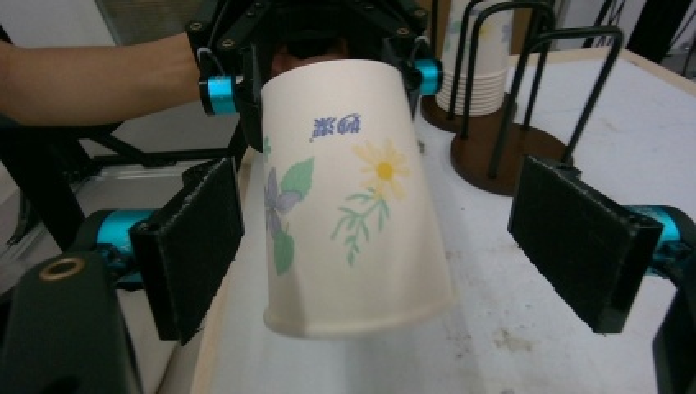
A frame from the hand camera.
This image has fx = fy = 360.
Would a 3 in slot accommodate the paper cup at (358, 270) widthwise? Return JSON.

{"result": true}

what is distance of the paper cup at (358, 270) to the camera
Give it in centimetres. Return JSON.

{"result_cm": 10.1}

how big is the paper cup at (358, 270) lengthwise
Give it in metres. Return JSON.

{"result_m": 0.083}

